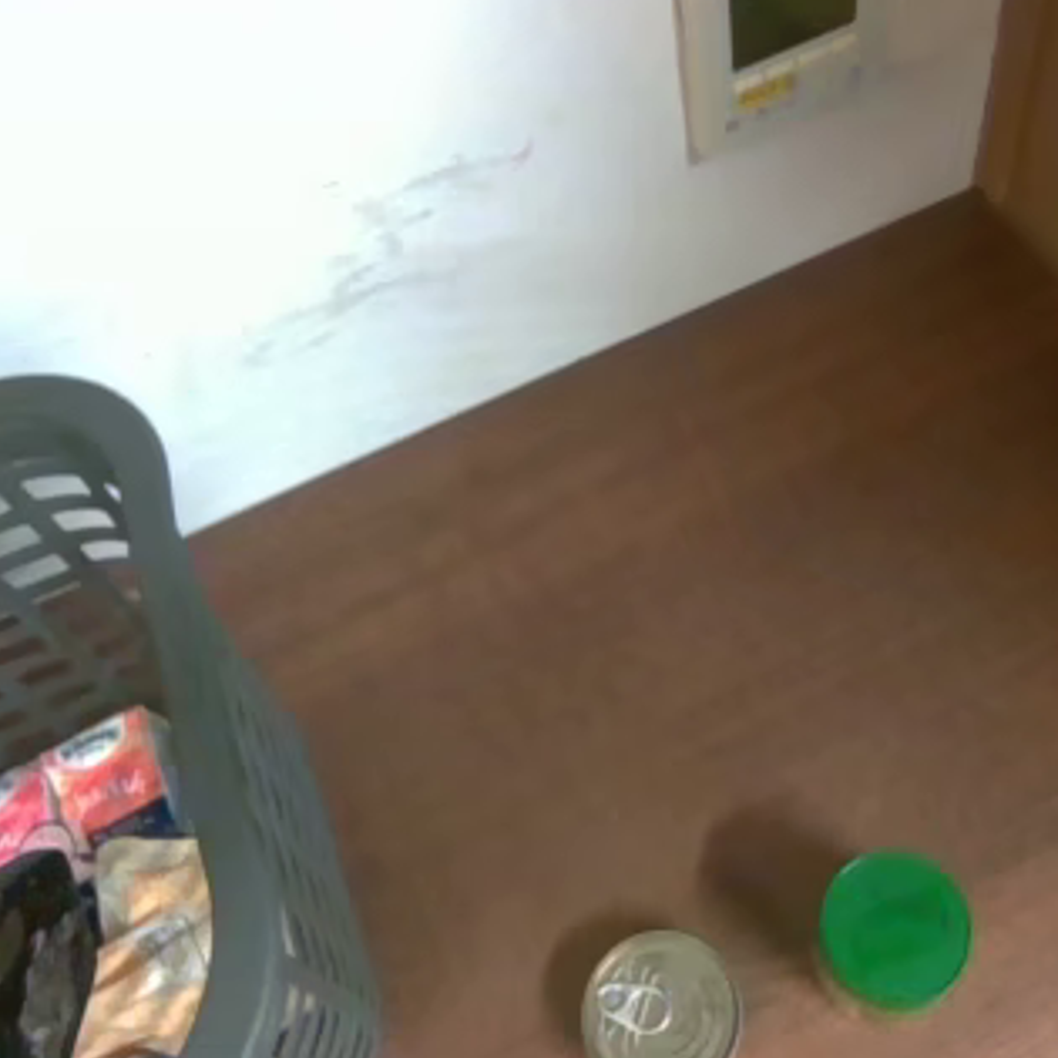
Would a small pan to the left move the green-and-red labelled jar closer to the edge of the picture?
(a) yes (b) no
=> (a) yes
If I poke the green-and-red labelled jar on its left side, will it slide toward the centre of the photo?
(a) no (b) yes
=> (a) no
